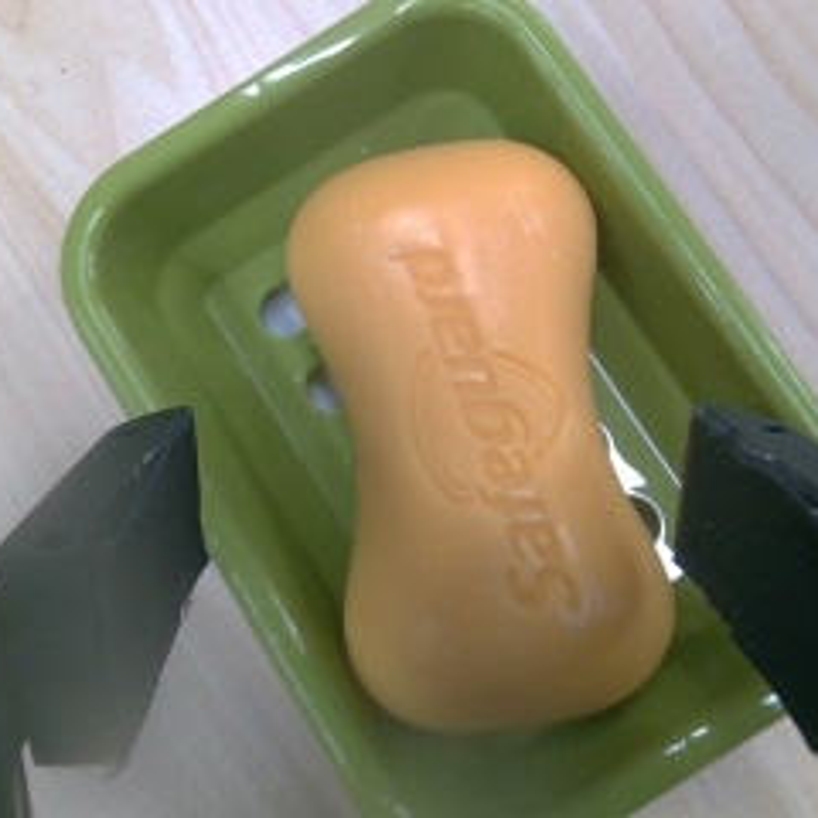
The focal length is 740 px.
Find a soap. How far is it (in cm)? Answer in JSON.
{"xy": [472, 424], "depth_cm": 10.8}
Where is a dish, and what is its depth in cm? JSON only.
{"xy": [165, 240], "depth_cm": 13.3}
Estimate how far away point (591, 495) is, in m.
0.108
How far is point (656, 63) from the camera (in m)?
0.158
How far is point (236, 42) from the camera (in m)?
0.161
